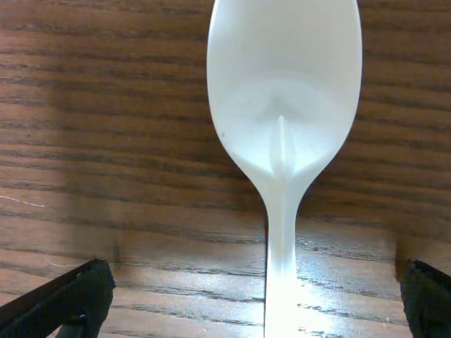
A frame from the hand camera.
<question>The spoon — how far ahead of the fingertips along the approach axis?</question>
<answer>Around 0.4 in to go.</answer>
<question>I'm trying to aim at the spoon — tell me the sideways and up/down shift.</question>
<answer>0.3 in to the right and 2.6 in up, roughly.</answer>
